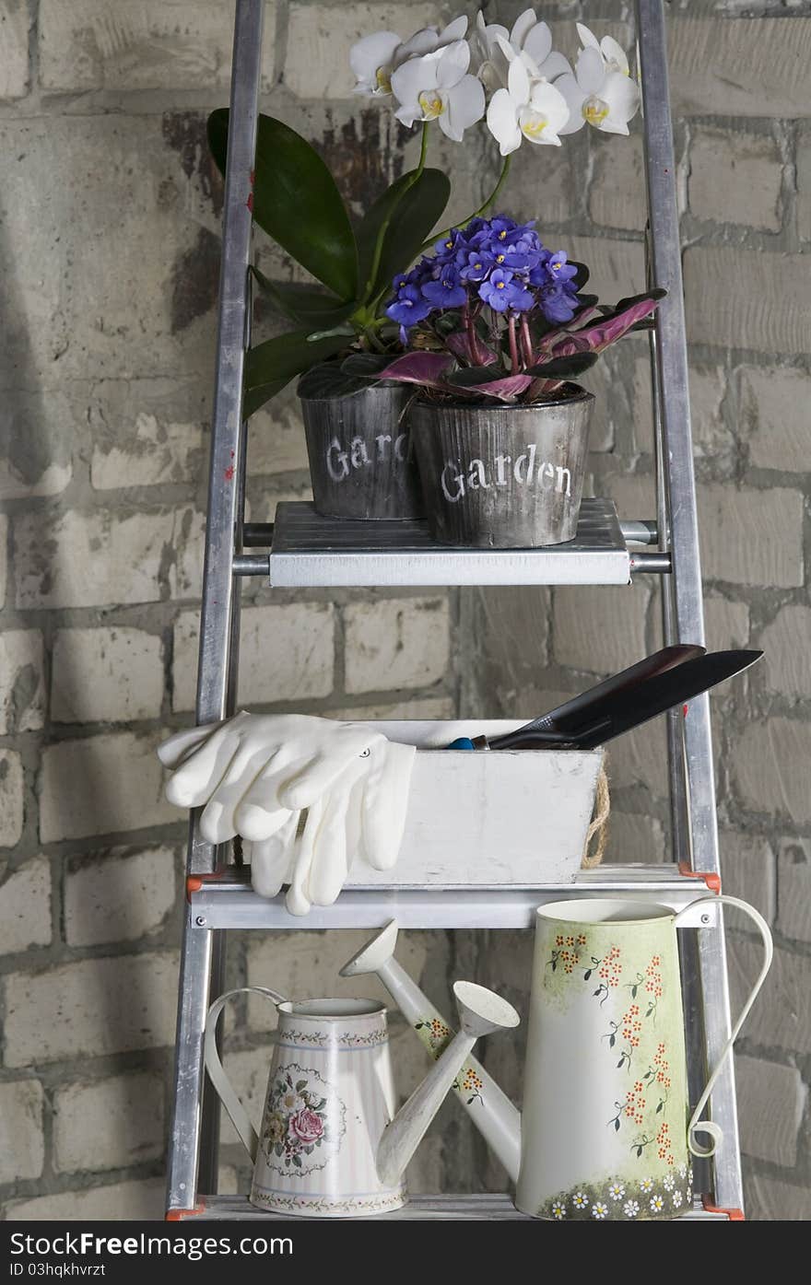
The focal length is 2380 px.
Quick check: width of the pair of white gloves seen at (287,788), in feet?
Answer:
0.6 ft
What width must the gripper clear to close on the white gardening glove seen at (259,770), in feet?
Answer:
0.3 ft
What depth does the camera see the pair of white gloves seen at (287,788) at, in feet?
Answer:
5.9 ft
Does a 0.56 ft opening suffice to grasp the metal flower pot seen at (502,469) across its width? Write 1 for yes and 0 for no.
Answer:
1
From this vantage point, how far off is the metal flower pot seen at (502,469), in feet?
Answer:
6.1 ft
